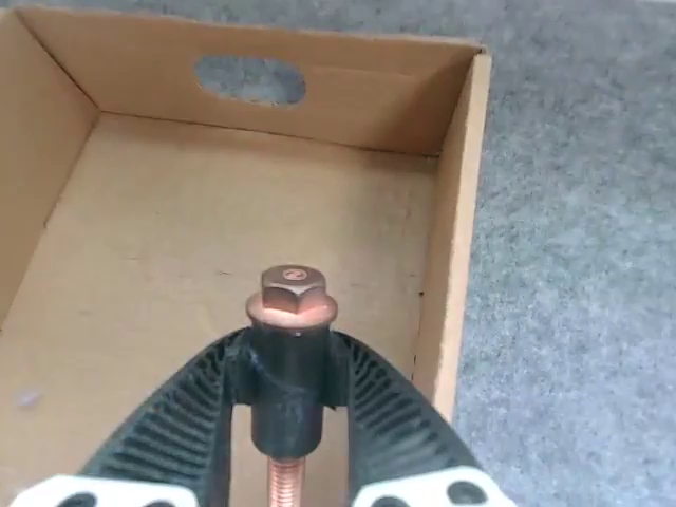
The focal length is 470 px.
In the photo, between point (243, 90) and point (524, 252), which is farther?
point (243, 90)

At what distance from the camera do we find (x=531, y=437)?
0.588ft

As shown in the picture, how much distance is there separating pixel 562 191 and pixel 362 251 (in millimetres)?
91

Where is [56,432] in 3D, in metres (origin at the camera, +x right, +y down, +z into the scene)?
(-0.124, 0.077, 0.204)

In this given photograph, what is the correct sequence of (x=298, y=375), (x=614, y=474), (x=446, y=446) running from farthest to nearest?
1. (x=614, y=474)
2. (x=298, y=375)
3. (x=446, y=446)

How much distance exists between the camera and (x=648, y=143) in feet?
0.69

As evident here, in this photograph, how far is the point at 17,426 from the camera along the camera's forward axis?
0.21 metres

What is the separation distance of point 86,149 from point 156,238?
0.229 feet

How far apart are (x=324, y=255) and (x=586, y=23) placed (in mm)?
174

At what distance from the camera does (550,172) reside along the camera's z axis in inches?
8.33

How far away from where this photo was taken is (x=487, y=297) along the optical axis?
0.20 m

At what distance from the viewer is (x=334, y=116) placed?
216 mm

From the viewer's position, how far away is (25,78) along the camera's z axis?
0.694 ft

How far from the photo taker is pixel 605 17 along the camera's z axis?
0.24 metres

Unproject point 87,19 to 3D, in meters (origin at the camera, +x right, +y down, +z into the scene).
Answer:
(-0.107, -0.096, 0.197)

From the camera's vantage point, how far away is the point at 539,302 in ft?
0.64

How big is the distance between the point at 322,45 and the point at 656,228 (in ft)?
0.51

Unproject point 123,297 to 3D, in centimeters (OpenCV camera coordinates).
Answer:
(-10.3, 2.0, 22.1)

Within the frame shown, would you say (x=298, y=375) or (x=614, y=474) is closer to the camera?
(x=298, y=375)

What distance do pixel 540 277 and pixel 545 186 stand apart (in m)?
0.04

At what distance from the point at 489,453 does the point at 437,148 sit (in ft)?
0.43

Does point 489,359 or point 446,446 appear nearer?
point 446,446

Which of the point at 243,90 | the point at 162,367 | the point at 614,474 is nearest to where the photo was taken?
the point at 614,474
